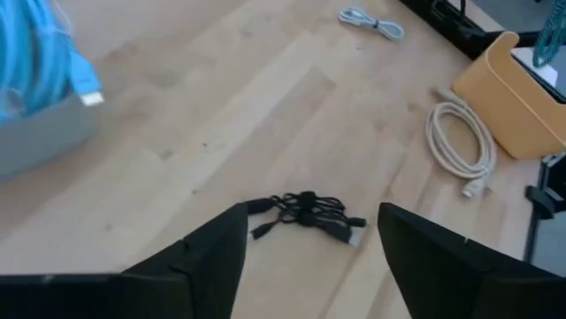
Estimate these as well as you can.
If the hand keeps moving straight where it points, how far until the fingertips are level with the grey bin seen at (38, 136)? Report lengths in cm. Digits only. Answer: 14
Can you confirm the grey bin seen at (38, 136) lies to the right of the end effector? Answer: Nope.
